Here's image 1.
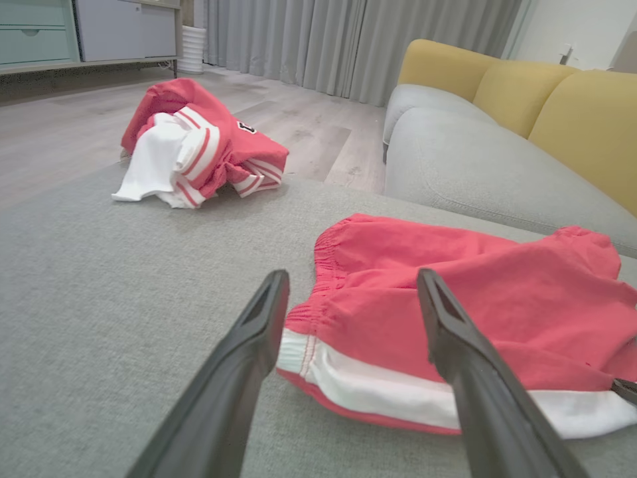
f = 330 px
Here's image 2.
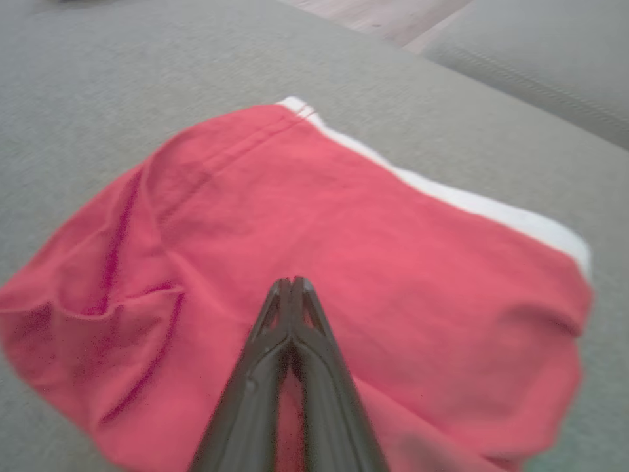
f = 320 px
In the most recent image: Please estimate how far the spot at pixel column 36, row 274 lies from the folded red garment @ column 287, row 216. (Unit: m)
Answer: Somewhere around 0.11 m.
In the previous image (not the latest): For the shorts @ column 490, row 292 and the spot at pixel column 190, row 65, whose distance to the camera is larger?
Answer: The spot at pixel column 190, row 65 sits farther back.
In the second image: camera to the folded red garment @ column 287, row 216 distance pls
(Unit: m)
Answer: Around 0.16 m.
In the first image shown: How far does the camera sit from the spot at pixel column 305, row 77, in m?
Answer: The spot at pixel column 305, row 77 sits about 3.57 m away.
